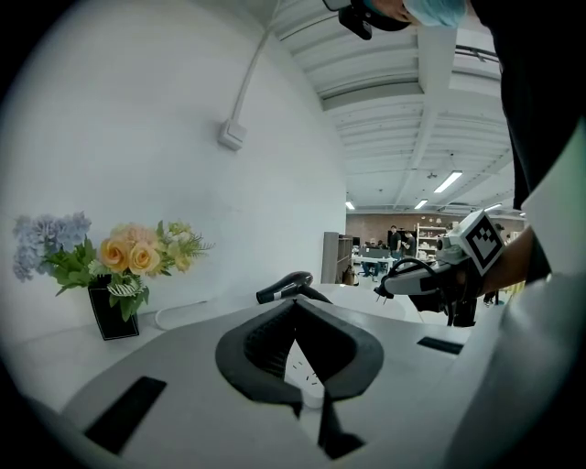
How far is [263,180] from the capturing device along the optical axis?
0.61 meters

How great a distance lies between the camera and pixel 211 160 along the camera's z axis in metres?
0.39

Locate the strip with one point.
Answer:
[302,366]

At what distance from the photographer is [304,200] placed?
95.9 centimetres

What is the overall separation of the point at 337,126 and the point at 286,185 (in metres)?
1.81

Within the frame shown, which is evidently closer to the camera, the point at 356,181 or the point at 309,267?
the point at 309,267

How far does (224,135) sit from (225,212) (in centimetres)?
27.2

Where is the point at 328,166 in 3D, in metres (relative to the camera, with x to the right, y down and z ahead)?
(0.385, -0.742, 1.394)

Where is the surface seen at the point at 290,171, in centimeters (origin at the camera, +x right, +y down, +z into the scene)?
(-1.3, -38.1, 79.8)

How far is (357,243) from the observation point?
4344mm

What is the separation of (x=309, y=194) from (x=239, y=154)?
63.9 centimetres

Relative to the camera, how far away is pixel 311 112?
103.7 cm

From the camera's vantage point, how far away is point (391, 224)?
401.7cm

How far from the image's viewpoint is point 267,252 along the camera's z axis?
2.162 ft

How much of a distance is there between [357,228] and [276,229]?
4.31 metres

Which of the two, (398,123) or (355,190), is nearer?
(398,123)

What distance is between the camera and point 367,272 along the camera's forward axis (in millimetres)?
3773

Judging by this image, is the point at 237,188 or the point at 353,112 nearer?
the point at 237,188

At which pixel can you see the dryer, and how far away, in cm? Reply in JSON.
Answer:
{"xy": [286, 288], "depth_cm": 48.0}
